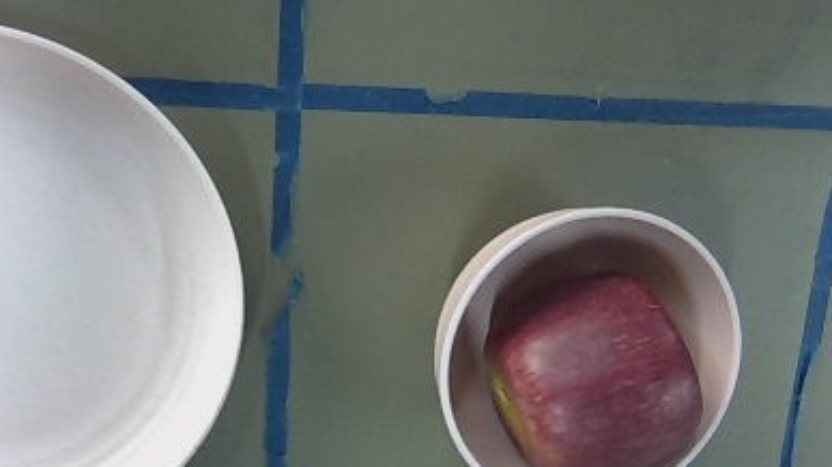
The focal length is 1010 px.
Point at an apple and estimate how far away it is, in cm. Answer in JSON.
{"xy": [592, 371], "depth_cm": 36.1}
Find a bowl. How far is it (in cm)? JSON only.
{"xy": [635, 252], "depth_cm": 40.1}
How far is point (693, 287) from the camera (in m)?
0.395
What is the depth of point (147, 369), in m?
0.396
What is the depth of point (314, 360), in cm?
41.6
